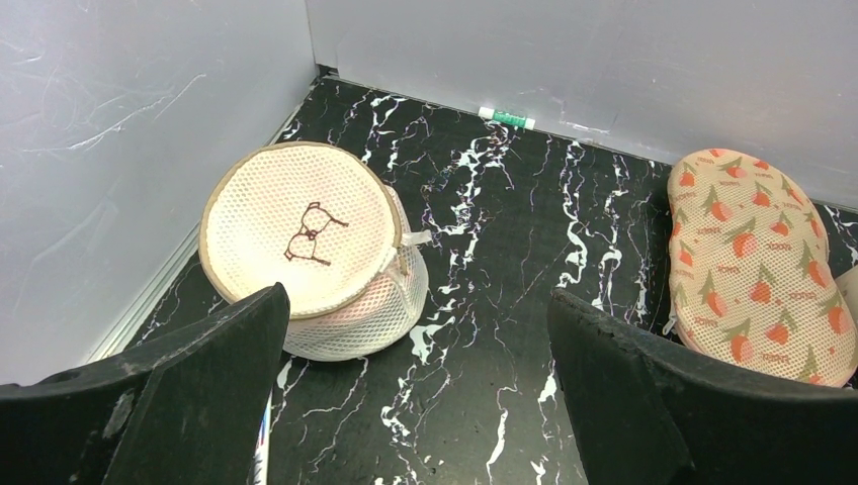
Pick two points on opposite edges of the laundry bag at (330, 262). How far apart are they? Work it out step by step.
Actual span ≈ 20.6 cm
Edges: (228, 173), (408, 331)
Span in the image = √((408 - 228)² + (331 - 173)²) = 240 px
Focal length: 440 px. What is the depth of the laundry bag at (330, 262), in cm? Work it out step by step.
Depth = focal length × actual span / span in the image = 440 × 20.6 / 240 = 37.8 cm
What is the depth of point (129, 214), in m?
0.414
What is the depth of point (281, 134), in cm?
57.1
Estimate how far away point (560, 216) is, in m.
0.523
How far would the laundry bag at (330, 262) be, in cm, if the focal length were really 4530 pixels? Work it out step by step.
Depth = focal length × actual span / span in the image = 4530 × 20.6 / 240 = 388.8 cm
